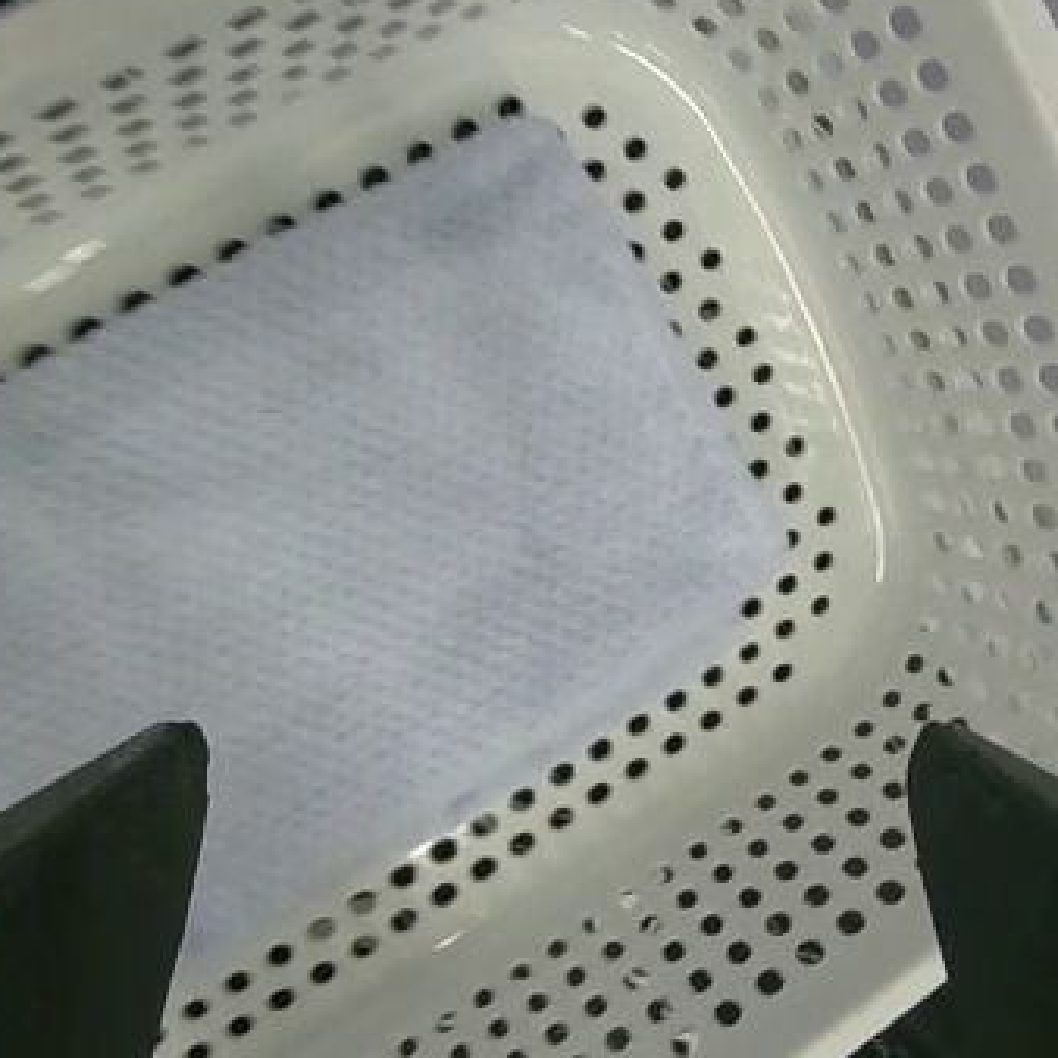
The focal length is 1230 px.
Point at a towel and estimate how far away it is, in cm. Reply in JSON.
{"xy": [392, 505], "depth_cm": 29.1}
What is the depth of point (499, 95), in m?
0.28
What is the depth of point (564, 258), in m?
0.29
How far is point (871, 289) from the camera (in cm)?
30.1
